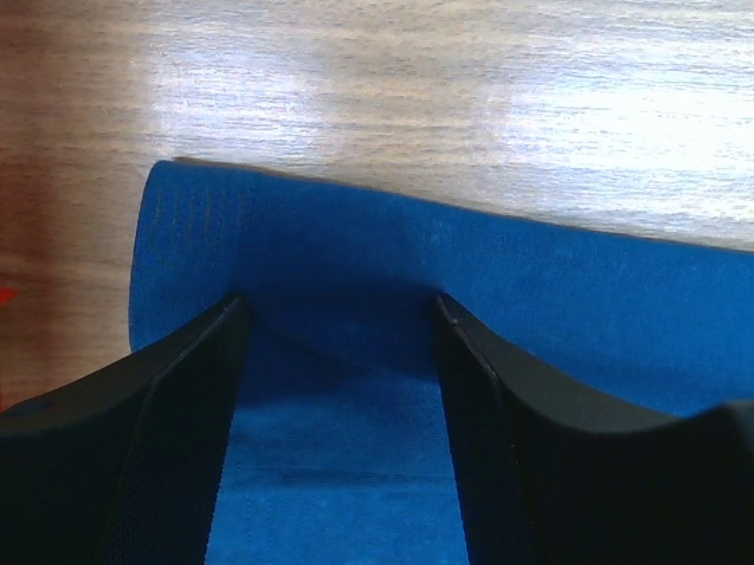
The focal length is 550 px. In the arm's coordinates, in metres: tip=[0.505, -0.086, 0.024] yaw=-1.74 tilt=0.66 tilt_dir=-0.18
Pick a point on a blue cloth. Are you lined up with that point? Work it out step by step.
Blue cloth: at (338, 475)
Spot straight below the gripper: (336, 305)
Error right in the image ≈ 0.000 m
Error up in the image ≈ -0.058 m
Image right, in the arm's axes = (cos(yaw), sin(yaw)) = (cos(-1.74), sin(-1.74)) = (-0.168, -0.986)
Image up, in the arm's axes = (-sin(yaw), cos(yaw)) = (0.986, -0.168)
Move = error right × image right + error up × image up = 0.000 × (-0.168, -0.986) + (-0.058) × (0.986, -0.168) = (-0.057, 0.010) m
New position = tip + move = (0.505, -0.086) + (-0.057, 0.010) = (0.448, -0.076) m
Length of the move = √((-0.057)² + 0.010²) = 0.058 m
Lined up (within 0.02 m)? 0.058 ≥ 0.02, so no
